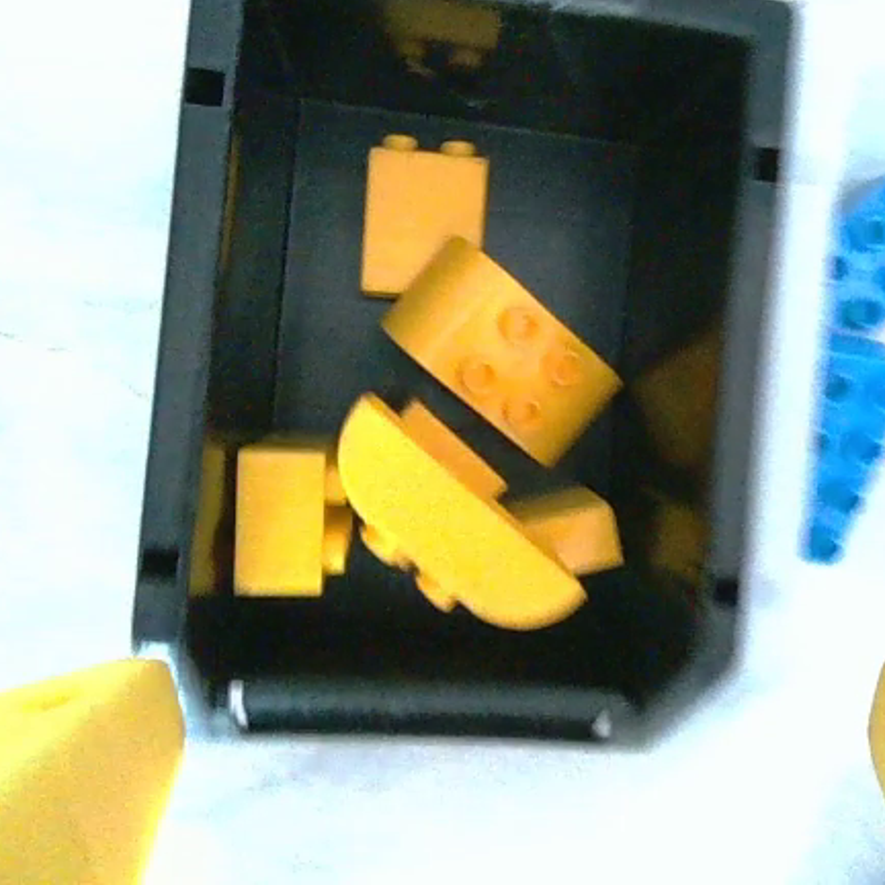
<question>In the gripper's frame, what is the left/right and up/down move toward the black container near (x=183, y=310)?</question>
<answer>left: 6.3 centimeters, then up: 2.1 centimeters</answer>
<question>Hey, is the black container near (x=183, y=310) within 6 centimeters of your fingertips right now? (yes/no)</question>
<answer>no</answer>
